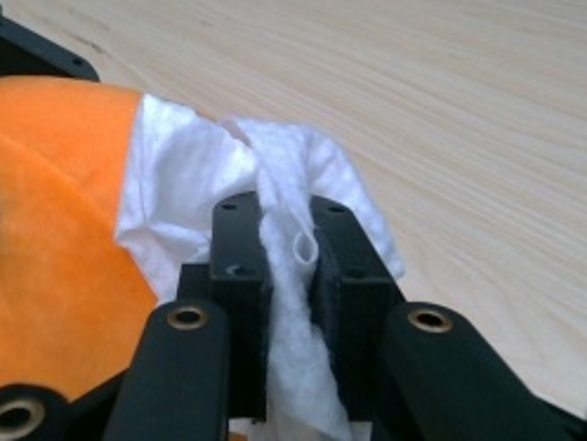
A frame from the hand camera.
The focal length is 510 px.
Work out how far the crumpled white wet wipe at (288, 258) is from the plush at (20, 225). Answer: 58 mm.
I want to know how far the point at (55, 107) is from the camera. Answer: 120 mm.
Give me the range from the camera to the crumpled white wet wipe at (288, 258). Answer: 93 mm.
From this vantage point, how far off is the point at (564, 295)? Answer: 231 mm.
